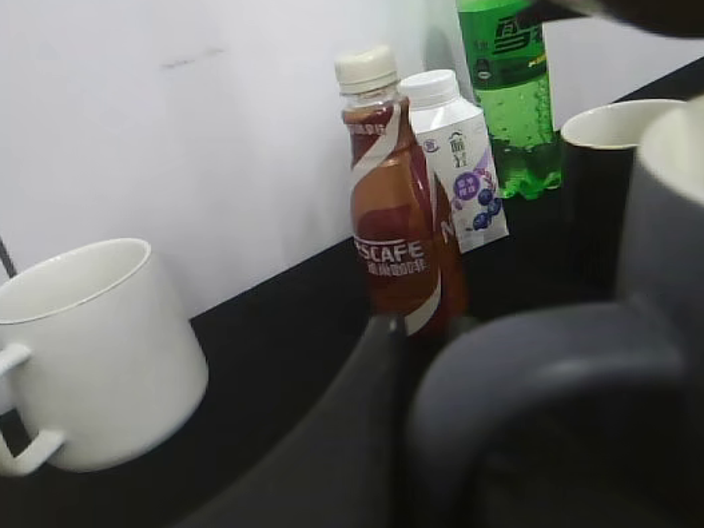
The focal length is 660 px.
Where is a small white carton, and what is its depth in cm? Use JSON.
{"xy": [456, 163], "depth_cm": 42.9}
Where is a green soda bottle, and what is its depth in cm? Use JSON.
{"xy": [502, 76], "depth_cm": 47.5}
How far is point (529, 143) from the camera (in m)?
0.496
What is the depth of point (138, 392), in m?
0.321
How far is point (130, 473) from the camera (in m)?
0.309
